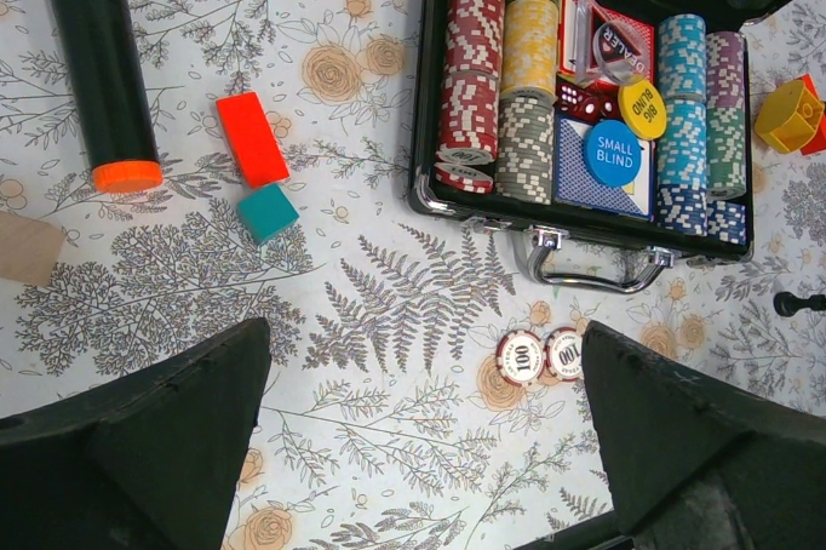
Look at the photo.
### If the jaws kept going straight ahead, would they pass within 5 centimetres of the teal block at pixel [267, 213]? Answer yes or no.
no

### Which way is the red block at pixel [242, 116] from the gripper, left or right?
Pretty sure it's left.

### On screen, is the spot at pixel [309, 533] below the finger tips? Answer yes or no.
Yes.

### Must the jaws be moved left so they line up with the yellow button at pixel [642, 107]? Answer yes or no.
no

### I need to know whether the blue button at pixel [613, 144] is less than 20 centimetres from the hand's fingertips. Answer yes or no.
no

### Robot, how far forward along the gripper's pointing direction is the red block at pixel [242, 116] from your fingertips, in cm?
18 centimetres from the fingertips.

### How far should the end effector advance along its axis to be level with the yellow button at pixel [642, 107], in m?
Looks like 0.26 metres.

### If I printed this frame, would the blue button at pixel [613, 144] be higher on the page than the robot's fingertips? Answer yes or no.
Yes.

